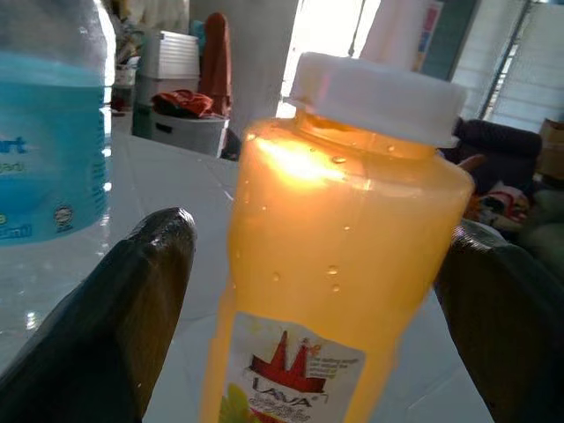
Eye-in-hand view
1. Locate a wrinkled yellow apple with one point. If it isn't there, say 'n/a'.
n/a
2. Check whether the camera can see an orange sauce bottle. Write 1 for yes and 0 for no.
1
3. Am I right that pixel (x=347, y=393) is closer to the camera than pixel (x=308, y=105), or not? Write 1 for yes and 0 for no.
0
